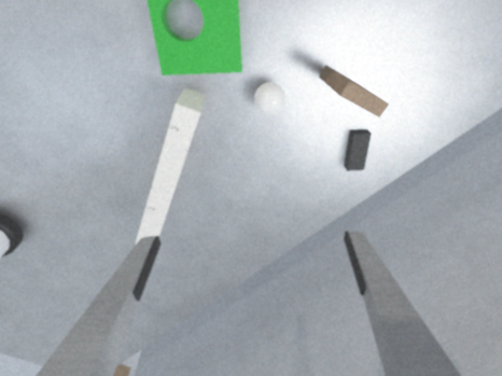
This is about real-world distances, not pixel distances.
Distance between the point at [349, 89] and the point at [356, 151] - 153 mm
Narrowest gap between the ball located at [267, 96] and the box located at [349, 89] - 53 mm
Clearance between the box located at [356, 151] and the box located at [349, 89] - 53 mm
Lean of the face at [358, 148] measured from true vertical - 90°
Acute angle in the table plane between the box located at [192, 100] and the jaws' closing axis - 65°
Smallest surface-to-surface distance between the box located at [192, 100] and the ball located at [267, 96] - 67 mm
